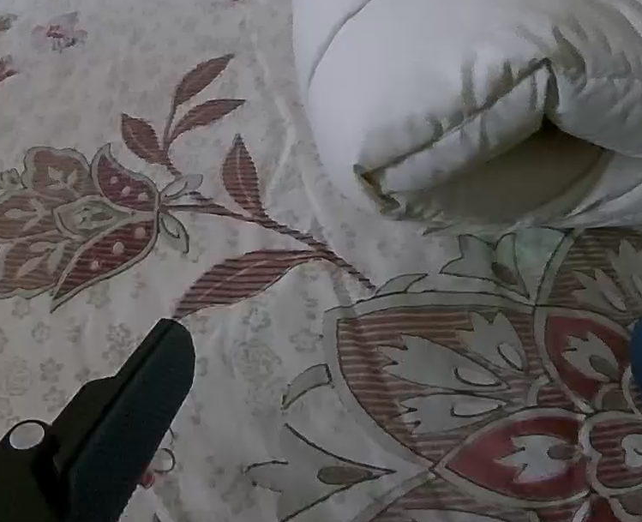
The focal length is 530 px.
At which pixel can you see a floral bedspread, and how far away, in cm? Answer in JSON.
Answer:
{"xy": [92, 143], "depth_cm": 19.3}

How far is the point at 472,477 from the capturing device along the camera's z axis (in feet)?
0.390

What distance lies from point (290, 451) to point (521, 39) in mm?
107

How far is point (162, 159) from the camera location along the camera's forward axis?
18.5 cm

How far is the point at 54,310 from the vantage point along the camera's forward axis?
153mm

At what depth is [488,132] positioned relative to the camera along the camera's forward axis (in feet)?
0.306

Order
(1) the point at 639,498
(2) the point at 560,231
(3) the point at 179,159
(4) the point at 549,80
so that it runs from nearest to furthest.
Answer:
(4) the point at 549,80, (1) the point at 639,498, (2) the point at 560,231, (3) the point at 179,159

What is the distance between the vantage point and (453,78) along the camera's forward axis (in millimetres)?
88

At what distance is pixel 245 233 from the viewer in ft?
0.541

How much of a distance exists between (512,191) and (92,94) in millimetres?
182

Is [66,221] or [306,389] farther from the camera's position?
[66,221]

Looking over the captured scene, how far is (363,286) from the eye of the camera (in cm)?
15.1

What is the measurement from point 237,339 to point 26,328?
0.071 m

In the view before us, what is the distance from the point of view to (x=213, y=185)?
17.6cm

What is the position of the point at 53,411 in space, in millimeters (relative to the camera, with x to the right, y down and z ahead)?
(-78, 46, 135)

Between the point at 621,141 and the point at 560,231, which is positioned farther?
the point at 560,231

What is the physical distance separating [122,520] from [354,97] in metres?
0.119

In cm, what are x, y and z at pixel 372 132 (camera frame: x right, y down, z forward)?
(1.0, -2.4, 9.9)
